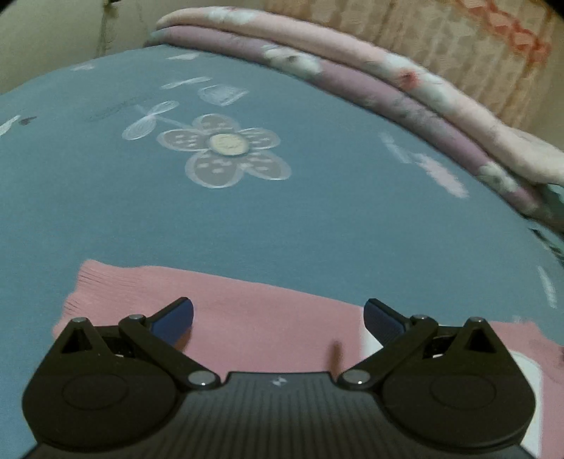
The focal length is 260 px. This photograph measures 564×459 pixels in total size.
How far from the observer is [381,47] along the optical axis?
4.885ft

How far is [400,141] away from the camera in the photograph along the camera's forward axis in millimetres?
539

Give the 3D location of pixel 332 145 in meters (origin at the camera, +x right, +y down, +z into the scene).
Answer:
(0.086, -0.148, 0.398)

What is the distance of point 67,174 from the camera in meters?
0.213

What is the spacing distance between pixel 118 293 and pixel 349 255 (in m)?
0.201

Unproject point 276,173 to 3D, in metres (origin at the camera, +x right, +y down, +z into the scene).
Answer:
(-0.003, -0.076, 0.302)

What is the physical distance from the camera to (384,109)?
64.5 centimetres

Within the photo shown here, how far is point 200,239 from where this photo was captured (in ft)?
0.694

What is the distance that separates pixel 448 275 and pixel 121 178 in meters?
0.386

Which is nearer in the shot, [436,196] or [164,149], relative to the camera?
[164,149]

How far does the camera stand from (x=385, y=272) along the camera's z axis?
0.243m

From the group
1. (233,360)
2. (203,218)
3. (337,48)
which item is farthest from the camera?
(337,48)

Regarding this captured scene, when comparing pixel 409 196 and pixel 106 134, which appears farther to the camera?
pixel 409 196

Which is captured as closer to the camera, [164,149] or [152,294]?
[152,294]

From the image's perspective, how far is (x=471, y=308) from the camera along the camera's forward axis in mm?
244

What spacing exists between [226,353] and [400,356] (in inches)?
4.51

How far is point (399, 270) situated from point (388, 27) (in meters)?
2.070

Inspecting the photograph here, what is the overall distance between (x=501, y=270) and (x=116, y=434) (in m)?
0.498

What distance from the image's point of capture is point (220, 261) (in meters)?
0.204

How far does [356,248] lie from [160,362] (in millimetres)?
222

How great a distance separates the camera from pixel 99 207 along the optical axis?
20.1cm

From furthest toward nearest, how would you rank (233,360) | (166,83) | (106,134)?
1. (166,83)
2. (106,134)
3. (233,360)

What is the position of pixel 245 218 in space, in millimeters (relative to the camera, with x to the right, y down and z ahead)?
(-31, -19, 242)
